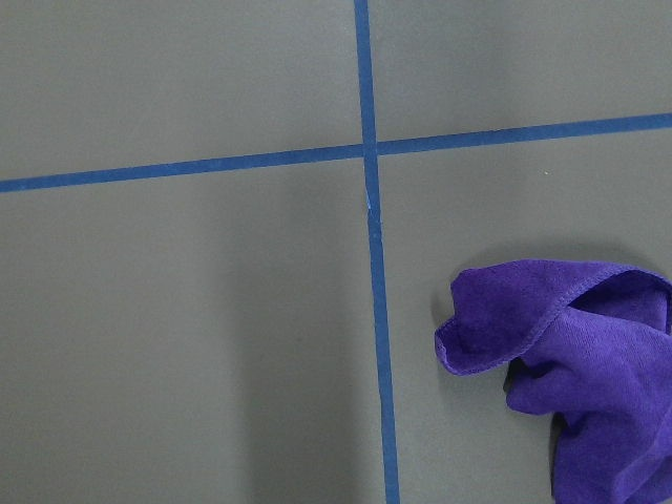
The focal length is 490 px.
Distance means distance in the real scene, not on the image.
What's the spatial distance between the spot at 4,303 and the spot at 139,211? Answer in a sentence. Measured point to point, the spot at 4,303 and the spot at 139,211 are 0.14 metres apart.
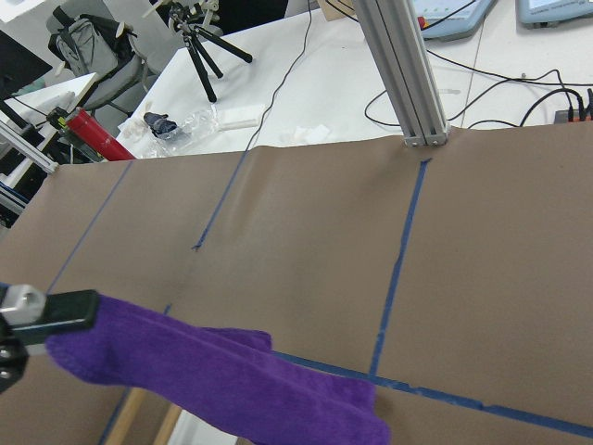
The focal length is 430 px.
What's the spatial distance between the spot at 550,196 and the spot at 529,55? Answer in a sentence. Measured point to point, the spot at 550,196 and the spot at 529,55 are 0.43 metres apart.
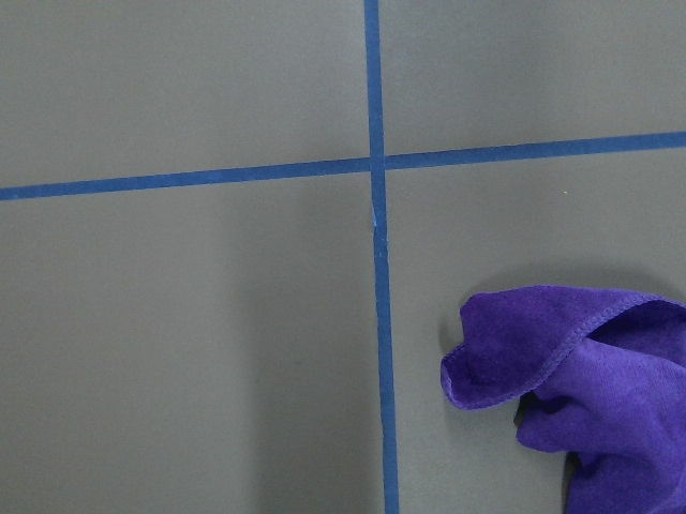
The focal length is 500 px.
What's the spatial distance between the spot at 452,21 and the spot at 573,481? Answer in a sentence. Measured point to point, the spot at 452,21 and the spot at 573,481 are 0.32 metres apart.
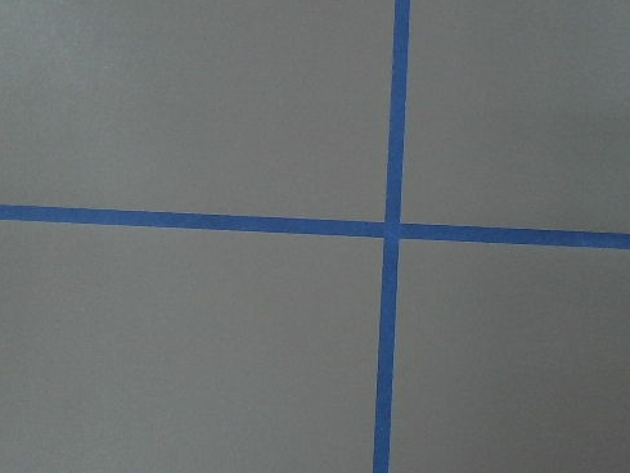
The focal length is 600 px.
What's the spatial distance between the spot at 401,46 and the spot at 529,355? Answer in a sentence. Measured point to point, the spot at 401,46 and the spot at 529,355 are 0.21 metres apart.
